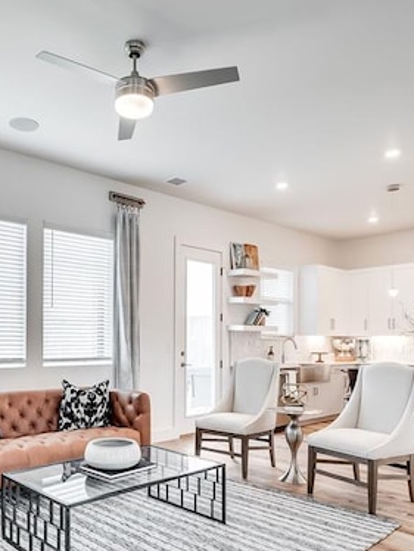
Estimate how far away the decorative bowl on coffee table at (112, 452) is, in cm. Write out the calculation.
Edges: (83, 454), (141, 454)
Actual size ≈ 36.2 cm
Apparent size = 141 - 83 = 58 px
Focal length ≈ 490 px
Depth = focal length × actual size / apparent size = 490 × 36.2 / 58 = 305.8 cm
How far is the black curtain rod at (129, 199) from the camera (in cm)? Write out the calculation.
Edges: (108, 196), (144, 205)
Actual size ≈ 42.0 cm
Apparent size = √((144 - 108)² + (205 - 196)²) = 37 px
Depth = focal length × actual size / apparent size = 490 × 42.0 / 37 = 556.2 cm
